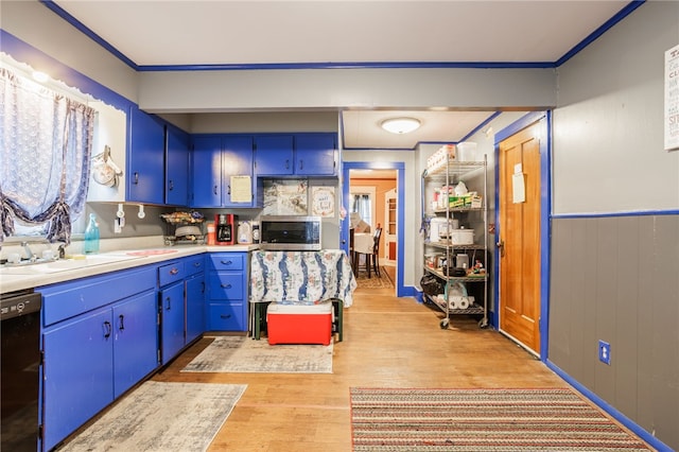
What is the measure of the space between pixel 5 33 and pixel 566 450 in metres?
3.52

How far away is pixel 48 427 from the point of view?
1367 millimetres

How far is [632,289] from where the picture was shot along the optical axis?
1673mm

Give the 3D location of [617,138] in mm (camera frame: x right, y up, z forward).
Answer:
(1612, 507, 1788)

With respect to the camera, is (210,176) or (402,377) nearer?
(402,377)

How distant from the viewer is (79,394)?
5.01 feet

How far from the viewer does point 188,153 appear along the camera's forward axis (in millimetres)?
3328

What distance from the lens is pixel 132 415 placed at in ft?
5.85

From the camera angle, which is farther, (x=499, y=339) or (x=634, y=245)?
(x=499, y=339)

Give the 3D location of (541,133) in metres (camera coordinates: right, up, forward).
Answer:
(1.62, 0.75, 2.48)

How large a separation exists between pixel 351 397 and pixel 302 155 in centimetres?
231

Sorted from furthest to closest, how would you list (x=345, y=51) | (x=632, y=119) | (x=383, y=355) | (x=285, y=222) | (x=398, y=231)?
(x=398, y=231), (x=285, y=222), (x=383, y=355), (x=345, y=51), (x=632, y=119)

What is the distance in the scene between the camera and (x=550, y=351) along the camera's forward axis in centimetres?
240

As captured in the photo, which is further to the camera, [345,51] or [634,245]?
[345,51]

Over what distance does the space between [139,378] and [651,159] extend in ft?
10.5

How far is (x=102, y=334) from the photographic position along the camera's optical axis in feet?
5.49

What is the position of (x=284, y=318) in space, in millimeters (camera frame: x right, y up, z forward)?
(-497, -844, 2811)

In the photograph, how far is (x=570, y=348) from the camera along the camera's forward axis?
7.10ft

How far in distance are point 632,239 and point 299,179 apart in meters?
2.82

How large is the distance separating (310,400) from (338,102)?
213 cm

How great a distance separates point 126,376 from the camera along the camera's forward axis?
73.7 inches

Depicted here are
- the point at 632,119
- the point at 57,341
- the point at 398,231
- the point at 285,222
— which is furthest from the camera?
the point at 398,231

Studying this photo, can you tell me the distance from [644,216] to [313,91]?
220 centimetres
